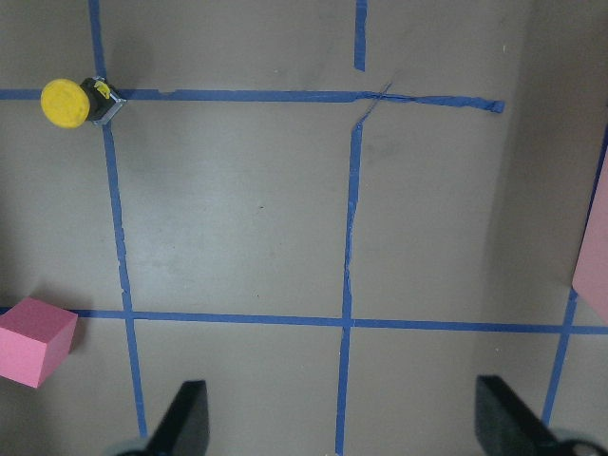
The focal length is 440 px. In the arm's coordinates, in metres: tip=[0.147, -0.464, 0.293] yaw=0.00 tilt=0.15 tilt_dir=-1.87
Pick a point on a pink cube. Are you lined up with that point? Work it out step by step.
Pink cube: pixel (36, 330)
Going straight down, the gripper lands at: (332, 216)
Gap right in the picture ≈ -0.306 m
Gap up in the picture ≈ -0.109 m
Picture right, in the arm's axes = (cos(yaw), sin(yaw)) = (cos(0.00), sin(0.00)) = (1.000, 0.000)
Picture up, in the arm's axes = (-sin(yaw), cos(yaw)) = (0.000, 1.000)
Move = gap right · picture right + gap up · picture up = -0.306 · (1.000, 0.000) + (-0.109) · (0.000, 1.000) = (-0.306, -0.109) m
Goal = tip + move = (0.147, -0.464) + (-0.306, -0.109) = (-0.159, -0.573) m
Distance to move = √((-0.306)² + (-0.109)²) = 0.325 m
Lined up (within 0.02 m)? 0.325 ≥ 0.02, so no
